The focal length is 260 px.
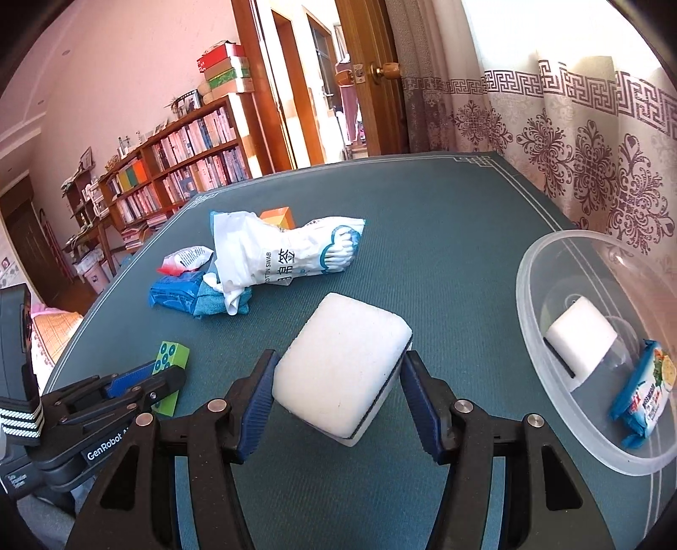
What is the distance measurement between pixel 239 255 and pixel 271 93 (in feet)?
4.732

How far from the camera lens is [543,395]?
0.383ft

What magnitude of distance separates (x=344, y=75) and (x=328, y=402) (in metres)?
0.779

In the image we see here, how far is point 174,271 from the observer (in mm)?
284

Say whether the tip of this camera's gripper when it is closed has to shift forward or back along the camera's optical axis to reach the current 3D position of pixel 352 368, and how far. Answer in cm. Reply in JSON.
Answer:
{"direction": "back", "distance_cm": 3.0}

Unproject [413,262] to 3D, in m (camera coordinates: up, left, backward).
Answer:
(0.023, -0.070, -0.237)

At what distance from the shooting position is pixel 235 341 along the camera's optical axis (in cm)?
21.0

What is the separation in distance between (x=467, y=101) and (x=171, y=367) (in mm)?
888

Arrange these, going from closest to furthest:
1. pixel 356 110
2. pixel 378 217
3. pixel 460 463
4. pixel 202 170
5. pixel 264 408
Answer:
pixel 460 463, pixel 264 408, pixel 378 217, pixel 202 170, pixel 356 110

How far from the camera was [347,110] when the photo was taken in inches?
87.28

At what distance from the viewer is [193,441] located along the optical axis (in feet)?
0.186

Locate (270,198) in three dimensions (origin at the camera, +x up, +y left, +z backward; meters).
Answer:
(0.162, 0.125, -0.446)

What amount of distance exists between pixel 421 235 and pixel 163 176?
6.007 feet

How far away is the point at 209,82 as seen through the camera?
972 mm

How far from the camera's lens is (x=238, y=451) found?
61 millimetres

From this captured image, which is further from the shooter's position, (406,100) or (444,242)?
(406,100)

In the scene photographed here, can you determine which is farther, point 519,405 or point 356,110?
point 356,110

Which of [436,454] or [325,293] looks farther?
[325,293]

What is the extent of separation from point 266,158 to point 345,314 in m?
1.527

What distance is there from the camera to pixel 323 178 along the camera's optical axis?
46.5 centimetres

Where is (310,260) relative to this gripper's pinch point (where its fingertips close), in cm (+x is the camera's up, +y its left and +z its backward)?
(5.8, 2.4, -8.2)

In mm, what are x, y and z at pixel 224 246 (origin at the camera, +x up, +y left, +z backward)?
(31, 87, -185)

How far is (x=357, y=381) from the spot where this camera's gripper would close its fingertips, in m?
0.034

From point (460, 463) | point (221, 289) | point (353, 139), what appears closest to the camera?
point (460, 463)

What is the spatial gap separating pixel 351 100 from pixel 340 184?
2.389 meters

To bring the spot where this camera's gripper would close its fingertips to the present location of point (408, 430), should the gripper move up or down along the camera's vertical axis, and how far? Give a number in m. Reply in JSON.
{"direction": "down", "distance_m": 0.046}

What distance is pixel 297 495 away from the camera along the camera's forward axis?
0.366 feet
